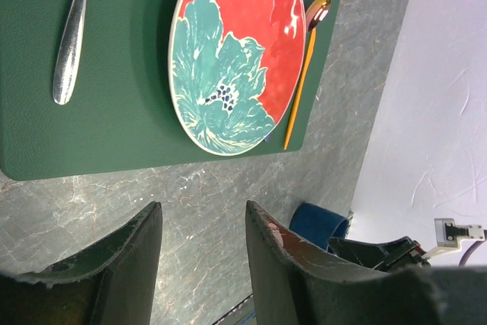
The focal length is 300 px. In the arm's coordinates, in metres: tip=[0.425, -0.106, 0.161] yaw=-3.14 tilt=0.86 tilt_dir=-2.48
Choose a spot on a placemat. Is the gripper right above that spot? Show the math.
Placemat: pixel (114, 132)
Spot straight below the gripper: (82, 140)
Gap right in the picture ≈ 0.030 m
Gap up in the picture ≈ 0.001 m
Picture right, in the arm's axes = (cos(yaw), sin(yaw)) = (cos(-3.14), sin(-3.14)) = (-1.000, -0.002)
Picture up, in the arm's axes = (-sin(yaw), cos(yaw)) = (0.002, -1.000)
Move = gap right * picture right + gap up * picture up = 0.030 * (-1.000, -0.002) + 0.001 * (0.002, -1.000) = (-0.030, -0.001) m
New position = tip + move = (0.425, -0.106) + (-0.030, -0.001) = (0.395, -0.107) m
Distance to move = sqrt((-0.030)^2 + (-0.001)^2) = 0.030 m
Lined up (within 0.02 m)? 0.030 >= 0.02, so no
